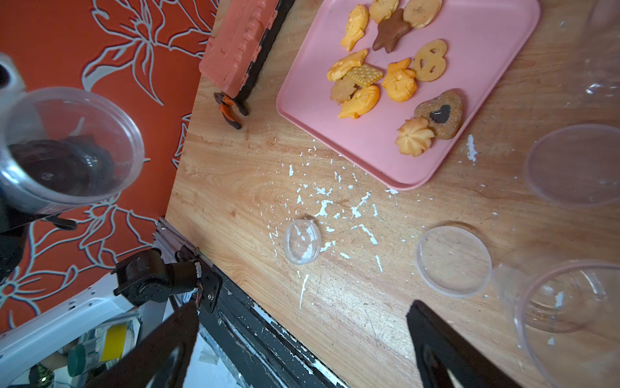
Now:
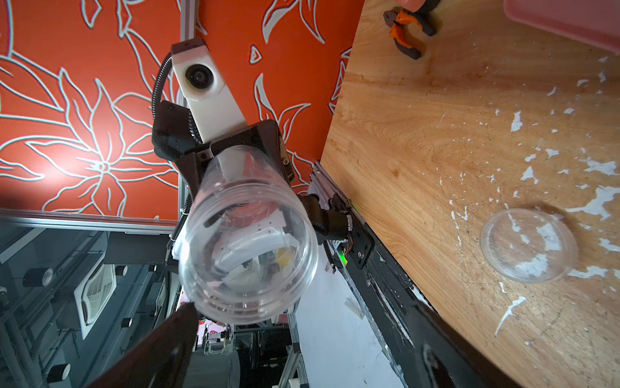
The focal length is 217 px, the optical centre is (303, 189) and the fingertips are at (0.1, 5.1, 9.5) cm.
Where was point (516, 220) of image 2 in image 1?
[298, 227]
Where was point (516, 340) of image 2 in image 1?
[308, 305]
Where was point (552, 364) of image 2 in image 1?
[323, 309]
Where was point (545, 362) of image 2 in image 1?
[320, 310]
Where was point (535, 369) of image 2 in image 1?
[318, 318]
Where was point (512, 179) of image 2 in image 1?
[294, 204]
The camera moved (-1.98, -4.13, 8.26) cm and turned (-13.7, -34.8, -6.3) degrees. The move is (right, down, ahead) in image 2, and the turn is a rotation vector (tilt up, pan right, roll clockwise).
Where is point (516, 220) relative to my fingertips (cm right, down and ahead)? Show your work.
Same point in image 1: (298, 227)
Lens distortion: small
Without the rotation = (298, 227) rotated by (13.7, 34.8, 6.3) degrees = (444, 183)
Parallax in x = 444 - 516 = -72 px
Pixels from centre = 444 - 303 = 141 px
Depth = (focal length · move right - pixels from centre · move ahead) / parallax = (217 · (-1.98) - 141 · 8.26) / (-72) = (-429.66 - 1164.66) / (-72) = -1594.32 / (-72) = 22.1 cm
Right of the camera ≈ 21.8 cm
Down from the camera ≈ 2.9 cm
From the fingertips = (right, down, depth) - fingertips = (21.8, 2.9, 22.1) - (0.1, 5.1, 9.5) = (21.7, -2.2, 12.6) cm
Between the fingers? no
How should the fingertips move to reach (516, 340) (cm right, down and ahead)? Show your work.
Same point in image 1: (308, 305)
Lens distortion: small
Without the rotation = (308, 305) rotated by (13.7, 34.8, 6.3) degrees = (440, 267)
Parallax in x = 440 - 516 = -76 px
Pixels from centre = 440 - 303 = 137 px
Depth = (focal length · move right - pixels from centre · move ahead) / parallax = (217 · (-1.98) - 137 · 8.26) / (-76) = (-429.66 - 1131.62) / (-76) = -1561.28 / (-76) = 20.5 cm
Right of the camera ≈ 20.2 cm
Down from the camera ≈ 13.3 cm
From the fingertips = (right, down, depth) - fingertips = (20.2, 13.3, 20.5) - (0.1, 5.1, 9.5) = (20.1, 8.2, 11.0) cm
Between the fingers? no
